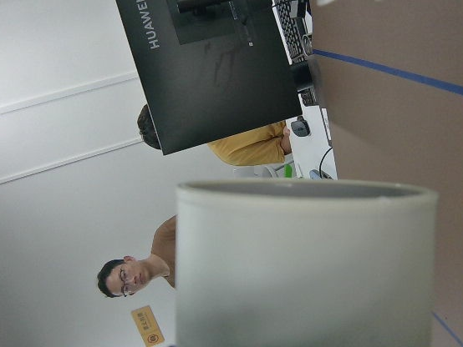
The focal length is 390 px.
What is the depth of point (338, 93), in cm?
72.0
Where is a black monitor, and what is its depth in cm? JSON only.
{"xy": [213, 67], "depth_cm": 81.5}
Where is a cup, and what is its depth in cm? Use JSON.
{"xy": [302, 263], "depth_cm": 11.6}
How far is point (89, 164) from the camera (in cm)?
258.6
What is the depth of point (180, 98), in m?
0.798
